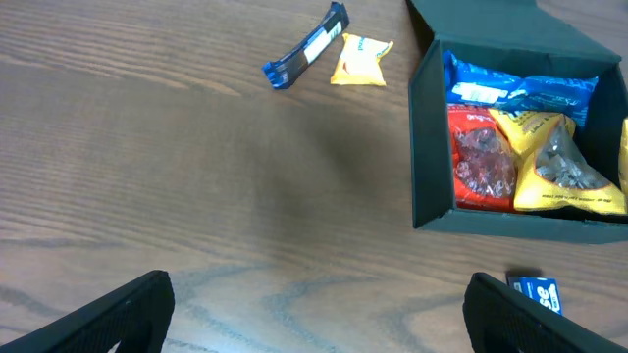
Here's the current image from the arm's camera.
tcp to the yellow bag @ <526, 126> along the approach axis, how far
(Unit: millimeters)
Approx. 256 millimeters.
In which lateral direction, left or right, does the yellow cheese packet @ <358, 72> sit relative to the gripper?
From what I can see, right.
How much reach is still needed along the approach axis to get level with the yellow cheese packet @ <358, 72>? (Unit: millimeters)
About 310 millimeters, forward only.
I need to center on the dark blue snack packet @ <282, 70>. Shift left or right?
Left, as far as I can tell.
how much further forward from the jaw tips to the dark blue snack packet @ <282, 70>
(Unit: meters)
Roughly 0.300 meters ahead of the tips.
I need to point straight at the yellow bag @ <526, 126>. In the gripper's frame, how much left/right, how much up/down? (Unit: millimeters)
Move 224 millimeters to the right and 28 millimeters down.
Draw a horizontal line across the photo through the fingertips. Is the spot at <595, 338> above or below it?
In the photo, the spot at <595, 338> is below the fingertips.
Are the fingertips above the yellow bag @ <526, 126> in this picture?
No.
